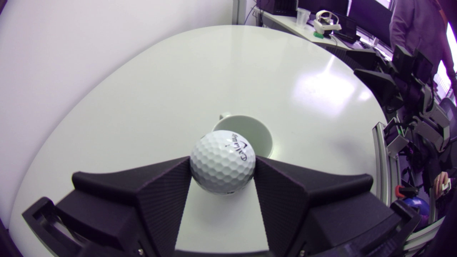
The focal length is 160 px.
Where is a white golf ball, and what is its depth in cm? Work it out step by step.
Pixel: (222, 155)
Edges: (190, 162), (255, 162)
Size in pixels = 255 - 190 = 65 px
True size ≈ 4.8 cm
Distance = focal length * true size / size in pixels = 160 * 4.8 / 65 = 11.8 cm
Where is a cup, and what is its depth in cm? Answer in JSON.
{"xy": [241, 124], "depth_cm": 23.1}
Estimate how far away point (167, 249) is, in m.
0.068
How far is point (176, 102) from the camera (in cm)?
38.1
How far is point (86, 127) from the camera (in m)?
0.320
